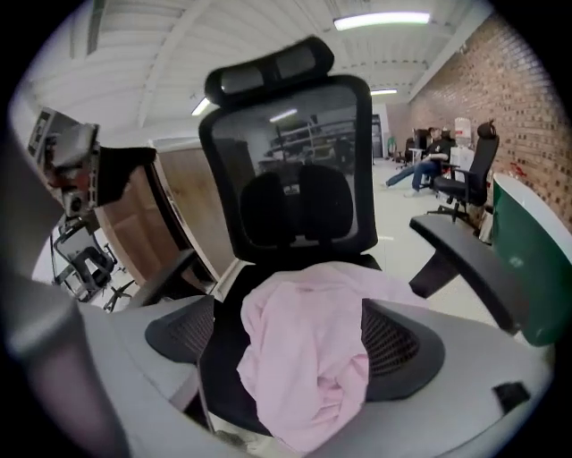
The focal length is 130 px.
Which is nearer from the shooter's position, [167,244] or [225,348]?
[225,348]

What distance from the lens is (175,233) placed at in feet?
2.072

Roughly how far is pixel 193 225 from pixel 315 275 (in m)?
0.778

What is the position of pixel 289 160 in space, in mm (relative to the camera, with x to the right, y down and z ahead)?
(2, -184, 331)

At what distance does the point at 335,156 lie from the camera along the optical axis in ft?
0.997

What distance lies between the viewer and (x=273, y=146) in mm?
325

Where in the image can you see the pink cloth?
[307,381]

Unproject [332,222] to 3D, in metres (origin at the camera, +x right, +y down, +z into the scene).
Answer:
(0.123, -0.023, 0.367)

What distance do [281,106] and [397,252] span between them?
1264 millimetres

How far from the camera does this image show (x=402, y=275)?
75.7 cm

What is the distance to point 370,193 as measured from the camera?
0.321m

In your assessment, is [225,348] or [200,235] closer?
[225,348]

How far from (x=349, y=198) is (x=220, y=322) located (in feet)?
1.602

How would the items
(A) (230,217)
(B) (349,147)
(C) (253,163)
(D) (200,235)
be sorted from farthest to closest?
(D) (200,235), (A) (230,217), (C) (253,163), (B) (349,147)

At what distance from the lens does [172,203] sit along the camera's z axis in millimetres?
586

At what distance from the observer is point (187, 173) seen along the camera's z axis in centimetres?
65.8

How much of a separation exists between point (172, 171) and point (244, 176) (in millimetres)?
566

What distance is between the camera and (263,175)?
356 millimetres
